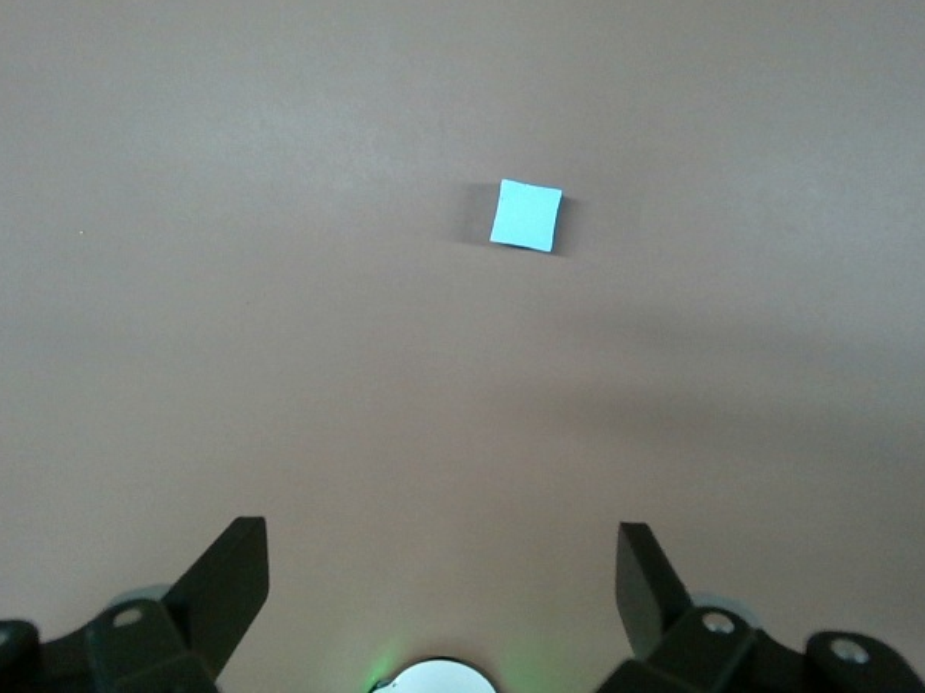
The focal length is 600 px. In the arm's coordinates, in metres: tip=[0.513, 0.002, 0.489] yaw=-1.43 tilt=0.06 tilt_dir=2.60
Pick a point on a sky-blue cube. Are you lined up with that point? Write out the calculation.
Sky-blue cube: pixel (525, 221)
Spot straight below the gripper: (489, 326)
Error right in the image ≈ 0.039 m
Error up in the image ≈ 0.110 m
Image right, in the arm's axes = (cos(yaw), sin(yaw)) = (cos(-1.43), sin(-1.43)) = (0.140, -0.990)
Image up, in the arm's axes = (-sin(yaw), cos(yaw)) = (0.990, 0.140)
Move = error right × image right + error up × image up = 0.039 × (0.140, -0.990) + 0.110 × (0.990, 0.140) = (0.114, -0.023) m
Target = tip + move = (0.513, 0.002) + (0.114, -0.023) = (0.627, -0.021) m
Distance to move = √(0.114² + (-0.023)²) = 0.116 m
Lined up (within 0.02 m)? 0.116 ≥ 0.02, so no
